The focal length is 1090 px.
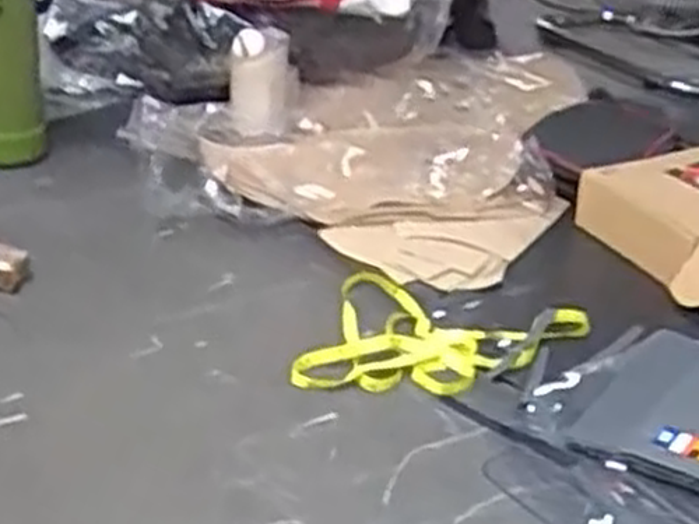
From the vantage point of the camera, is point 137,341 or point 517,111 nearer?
point 137,341

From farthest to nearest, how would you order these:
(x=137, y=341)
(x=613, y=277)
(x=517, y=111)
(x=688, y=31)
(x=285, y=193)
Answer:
(x=688, y=31), (x=517, y=111), (x=285, y=193), (x=613, y=277), (x=137, y=341)

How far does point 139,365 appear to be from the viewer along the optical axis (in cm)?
102.2

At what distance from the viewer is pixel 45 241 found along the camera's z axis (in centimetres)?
121.7

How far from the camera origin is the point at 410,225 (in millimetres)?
1315

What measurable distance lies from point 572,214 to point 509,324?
273mm

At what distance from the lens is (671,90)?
1814 millimetres

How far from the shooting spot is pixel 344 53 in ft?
5.664

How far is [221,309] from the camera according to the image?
1093 millimetres

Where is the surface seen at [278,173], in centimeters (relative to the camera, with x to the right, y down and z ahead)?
(-9.3, -11.7, 146.7)

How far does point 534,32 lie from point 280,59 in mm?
803

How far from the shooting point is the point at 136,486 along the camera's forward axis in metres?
0.846

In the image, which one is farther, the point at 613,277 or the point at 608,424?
the point at 613,277

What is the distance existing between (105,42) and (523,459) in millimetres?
1050

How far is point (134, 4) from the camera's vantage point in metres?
1.703

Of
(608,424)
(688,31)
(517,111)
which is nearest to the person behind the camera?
(608,424)

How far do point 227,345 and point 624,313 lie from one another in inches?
16.35

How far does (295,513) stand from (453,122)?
95.1cm

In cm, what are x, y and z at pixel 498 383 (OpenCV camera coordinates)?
(13.8, 11.3, 100.0)

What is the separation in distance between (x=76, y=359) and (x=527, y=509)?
0.444 metres

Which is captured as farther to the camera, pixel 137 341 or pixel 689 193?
pixel 689 193

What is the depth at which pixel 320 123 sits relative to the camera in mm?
1602

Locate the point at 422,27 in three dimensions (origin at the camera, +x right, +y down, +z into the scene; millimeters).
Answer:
(122, -390, 1803)
